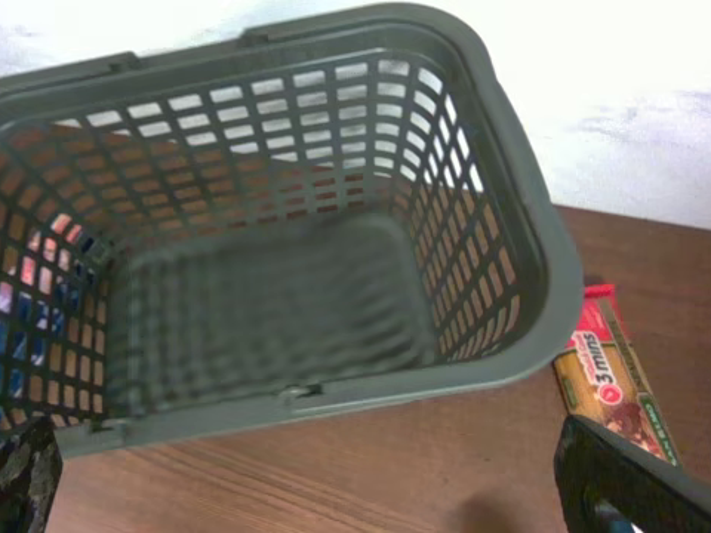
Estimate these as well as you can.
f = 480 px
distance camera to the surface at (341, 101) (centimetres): 43.5
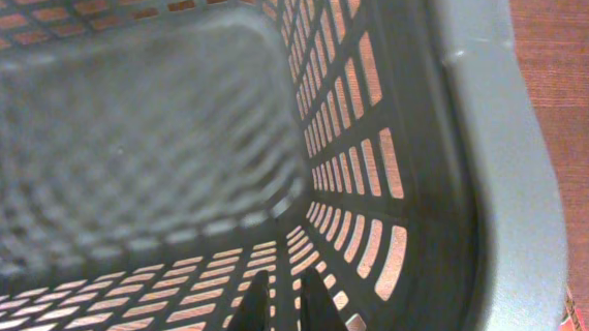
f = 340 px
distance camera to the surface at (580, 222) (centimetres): 35.4
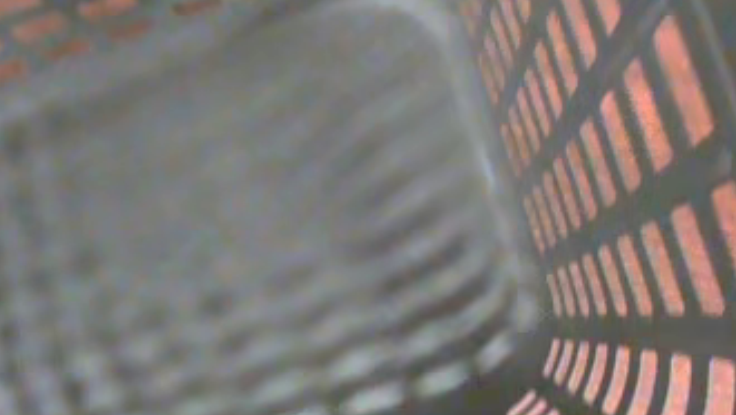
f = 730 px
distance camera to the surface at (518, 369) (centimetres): 33.4
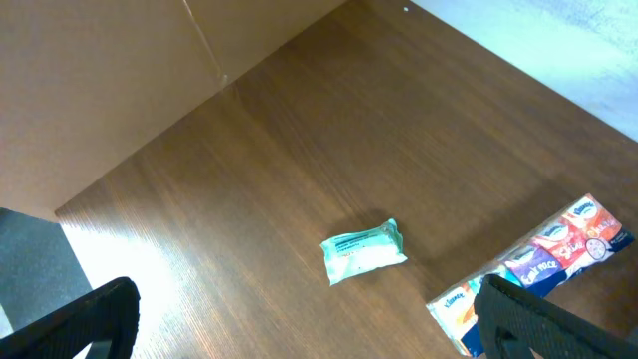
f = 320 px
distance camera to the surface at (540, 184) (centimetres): 50.4
